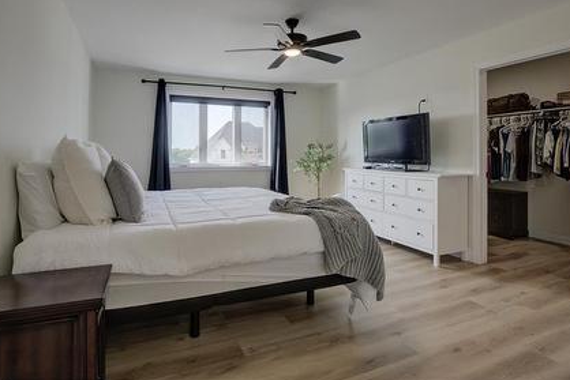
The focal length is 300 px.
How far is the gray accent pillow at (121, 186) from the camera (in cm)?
185.5
